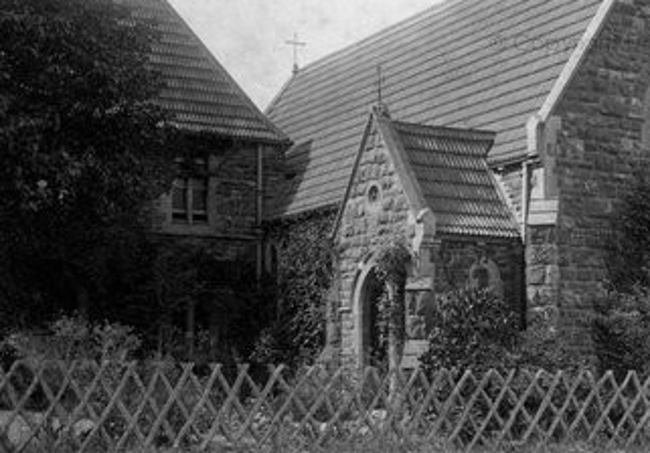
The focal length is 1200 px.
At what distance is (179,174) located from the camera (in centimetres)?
2624

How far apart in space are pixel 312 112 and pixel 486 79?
782 centimetres

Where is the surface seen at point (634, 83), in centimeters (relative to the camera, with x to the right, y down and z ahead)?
(540, -249, 2085)

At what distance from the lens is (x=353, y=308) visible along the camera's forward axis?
2141 cm

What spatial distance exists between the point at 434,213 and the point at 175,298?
23.1ft

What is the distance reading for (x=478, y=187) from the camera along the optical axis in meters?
20.6

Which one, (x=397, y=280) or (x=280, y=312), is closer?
(x=397, y=280)

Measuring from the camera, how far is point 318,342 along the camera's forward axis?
908 inches

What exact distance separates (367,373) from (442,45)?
16664 mm

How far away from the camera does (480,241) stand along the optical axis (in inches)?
779

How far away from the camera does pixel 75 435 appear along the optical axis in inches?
389

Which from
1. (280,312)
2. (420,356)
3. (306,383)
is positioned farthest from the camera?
(280,312)

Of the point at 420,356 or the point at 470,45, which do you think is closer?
the point at 420,356

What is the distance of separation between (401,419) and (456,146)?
1079 centimetres

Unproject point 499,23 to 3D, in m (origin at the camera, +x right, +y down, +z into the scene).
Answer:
(3.59, -4.19, 24.73)

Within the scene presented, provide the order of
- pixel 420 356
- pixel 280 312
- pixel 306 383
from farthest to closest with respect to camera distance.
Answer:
pixel 280 312, pixel 420 356, pixel 306 383

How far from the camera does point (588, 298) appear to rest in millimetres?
19727

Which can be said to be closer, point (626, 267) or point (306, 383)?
point (306, 383)

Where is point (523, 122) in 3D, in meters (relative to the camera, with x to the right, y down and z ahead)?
(3.48, -1.83, 20.99)

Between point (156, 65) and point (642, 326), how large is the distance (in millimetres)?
12318

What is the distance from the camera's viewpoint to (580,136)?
20.2 metres

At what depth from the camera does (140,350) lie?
78.6 ft

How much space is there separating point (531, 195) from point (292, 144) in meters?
9.06
